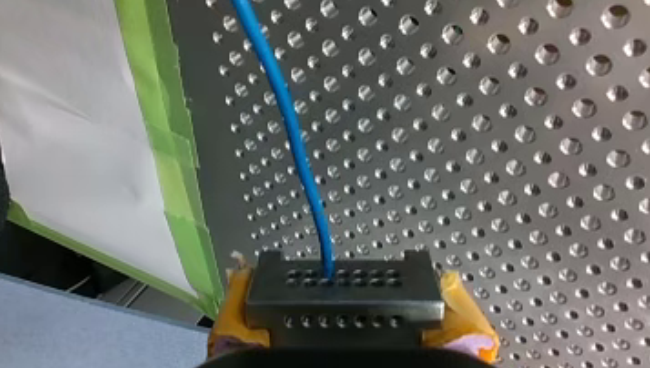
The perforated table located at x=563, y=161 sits 0.25 m from the camera.
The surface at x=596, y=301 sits 0.29 m from the camera.
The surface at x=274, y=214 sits 0.39 m from the camera.
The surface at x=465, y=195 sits 0.29 m from the camera.
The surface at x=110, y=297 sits 1.10 m from the camera.
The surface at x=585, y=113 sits 0.24 m from the camera.
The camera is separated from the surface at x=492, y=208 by 0.29 m.
